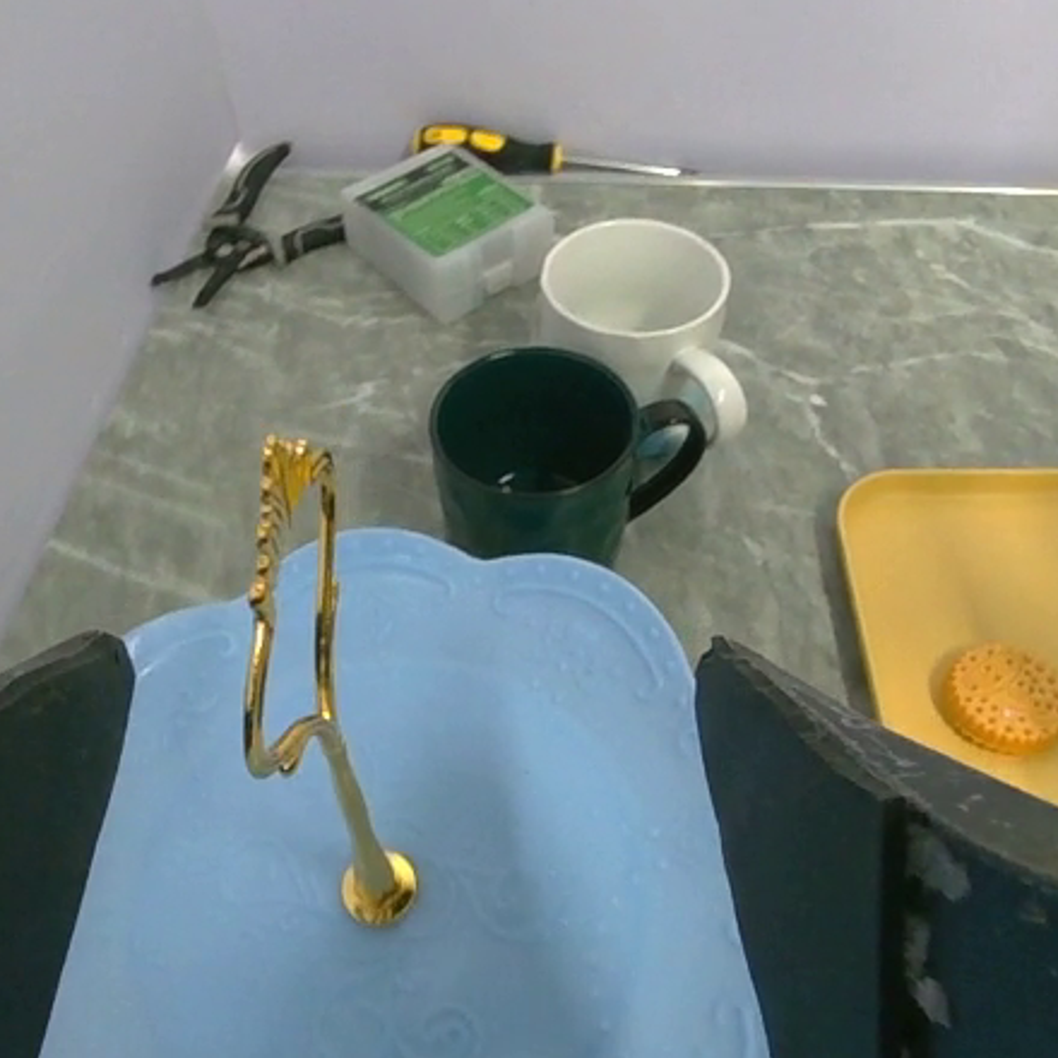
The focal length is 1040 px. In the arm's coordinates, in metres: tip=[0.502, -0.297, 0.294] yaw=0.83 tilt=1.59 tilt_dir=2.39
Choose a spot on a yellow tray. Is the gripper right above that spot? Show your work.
Yellow tray: at (1027, 559)
Where the gripper would land: (457, 848)
Offset right in the image ≈ 0.243 m
Offset up in the image ≈ 0.216 m
Image right, in the arm's axes = (cos(yaw), sin(yaw)) = (cos(0.83), sin(0.83)) = (0.675, 0.738)
Image up, in the arm's axes = (-sin(yaw), cos(yaw)) = (-0.738, 0.675)
Move = offset right * image right + offset up * image up = 0.243 * (0.675, 0.738) + 0.216 * (-0.738, 0.675) = (0.005, 0.325) m
Goal = tip + move = (0.502, -0.297) + (0.005, 0.325) = (0.507, 0.028) m
Length of the move = sqrt(0.005^2 + 0.325^2) = 0.325 m
Lined up (within 0.02 m)? 0.325 >= 0.02, so no
